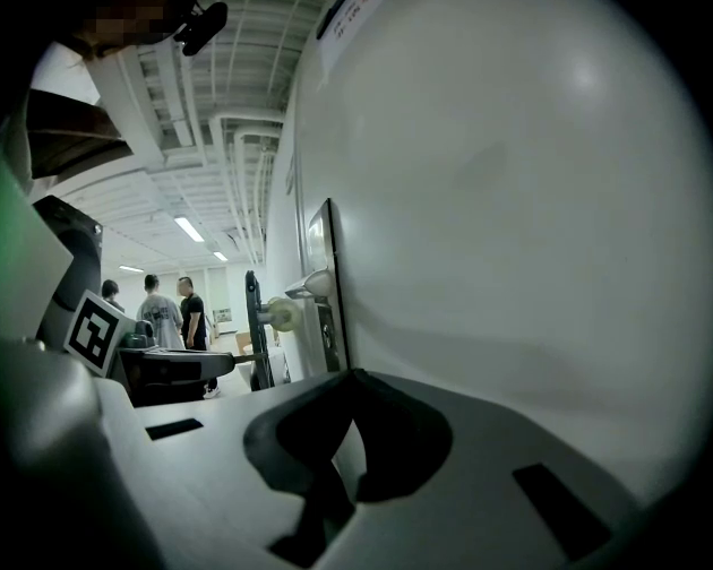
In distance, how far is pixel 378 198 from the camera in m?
0.15

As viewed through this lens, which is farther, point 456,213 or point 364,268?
point 364,268

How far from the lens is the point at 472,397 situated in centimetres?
9.0

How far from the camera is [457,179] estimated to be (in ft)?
0.28

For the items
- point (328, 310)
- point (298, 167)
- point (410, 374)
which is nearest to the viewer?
point (410, 374)

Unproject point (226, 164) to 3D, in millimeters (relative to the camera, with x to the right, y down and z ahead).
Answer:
(-1155, -1085, 1125)

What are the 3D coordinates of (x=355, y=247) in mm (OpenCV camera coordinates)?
(-1, -42, 189)

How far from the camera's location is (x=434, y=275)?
112mm

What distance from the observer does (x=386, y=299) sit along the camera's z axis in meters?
0.16

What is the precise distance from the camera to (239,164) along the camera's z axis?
1159 millimetres

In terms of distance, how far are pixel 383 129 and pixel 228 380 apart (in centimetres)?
326.6

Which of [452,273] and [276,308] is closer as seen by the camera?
[452,273]

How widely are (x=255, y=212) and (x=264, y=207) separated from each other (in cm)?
15.4

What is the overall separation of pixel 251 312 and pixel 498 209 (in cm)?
59.6

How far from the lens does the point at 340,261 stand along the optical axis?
225 mm

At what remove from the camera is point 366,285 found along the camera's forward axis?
18.1 centimetres

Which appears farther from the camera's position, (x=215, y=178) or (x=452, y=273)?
(x=215, y=178)

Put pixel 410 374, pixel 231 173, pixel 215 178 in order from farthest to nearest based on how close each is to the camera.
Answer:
pixel 215 178
pixel 231 173
pixel 410 374

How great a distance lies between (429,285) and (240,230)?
333.8cm

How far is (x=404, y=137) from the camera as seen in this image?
11.0cm

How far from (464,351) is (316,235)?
0.24 metres

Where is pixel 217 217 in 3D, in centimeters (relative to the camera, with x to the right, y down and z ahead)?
(-235.7, -115.7, 233.6)

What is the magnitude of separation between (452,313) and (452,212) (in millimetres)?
65
